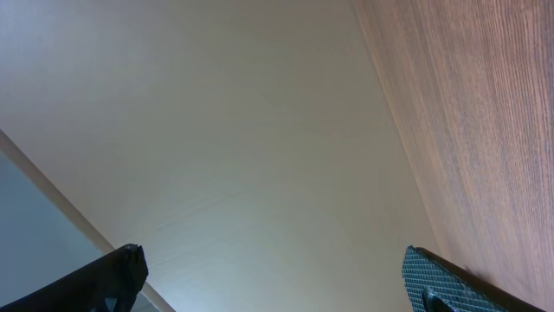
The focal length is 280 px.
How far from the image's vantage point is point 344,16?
518mm

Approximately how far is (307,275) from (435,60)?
609 millimetres

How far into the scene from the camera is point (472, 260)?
1.762 feet

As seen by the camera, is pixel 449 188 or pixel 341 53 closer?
pixel 449 188

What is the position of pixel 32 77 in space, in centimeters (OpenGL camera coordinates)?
(-45.2, 14.5, -52.0)

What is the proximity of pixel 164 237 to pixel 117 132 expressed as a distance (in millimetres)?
267

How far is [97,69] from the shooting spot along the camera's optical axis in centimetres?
52.2

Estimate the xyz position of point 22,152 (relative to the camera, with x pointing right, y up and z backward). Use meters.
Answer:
(-0.518, 0.004, -0.571)

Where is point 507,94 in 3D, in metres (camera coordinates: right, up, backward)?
(0.196, 0.051, -0.234)

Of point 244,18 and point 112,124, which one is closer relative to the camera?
point 244,18

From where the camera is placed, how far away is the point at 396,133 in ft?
2.017

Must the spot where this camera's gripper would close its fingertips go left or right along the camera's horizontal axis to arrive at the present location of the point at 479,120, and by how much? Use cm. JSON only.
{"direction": "right", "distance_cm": 21.6}

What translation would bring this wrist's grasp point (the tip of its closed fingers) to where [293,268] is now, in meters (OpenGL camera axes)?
(0.049, -0.260, -0.635)

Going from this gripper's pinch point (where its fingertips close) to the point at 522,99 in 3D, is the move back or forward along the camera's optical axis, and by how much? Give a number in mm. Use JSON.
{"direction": "forward", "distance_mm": 126}

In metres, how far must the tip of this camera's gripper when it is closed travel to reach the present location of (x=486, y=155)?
0.321

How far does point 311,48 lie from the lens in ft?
1.759

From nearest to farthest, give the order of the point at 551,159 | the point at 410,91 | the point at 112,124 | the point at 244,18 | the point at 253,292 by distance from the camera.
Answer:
the point at 551,159 → the point at 410,91 → the point at 244,18 → the point at 112,124 → the point at 253,292

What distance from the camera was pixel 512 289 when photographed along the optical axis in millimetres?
414

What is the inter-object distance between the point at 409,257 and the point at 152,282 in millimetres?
768

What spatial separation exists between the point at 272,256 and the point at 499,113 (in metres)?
0.582

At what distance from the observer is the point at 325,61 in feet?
1.792

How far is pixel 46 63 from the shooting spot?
1.683 feet

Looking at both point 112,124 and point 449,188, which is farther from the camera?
point 112,124

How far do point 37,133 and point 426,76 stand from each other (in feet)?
2.294

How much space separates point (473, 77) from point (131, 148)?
0.584m

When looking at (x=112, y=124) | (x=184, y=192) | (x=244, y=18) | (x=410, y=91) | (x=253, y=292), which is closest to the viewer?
(x=410, y=91)

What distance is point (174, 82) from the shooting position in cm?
54.1
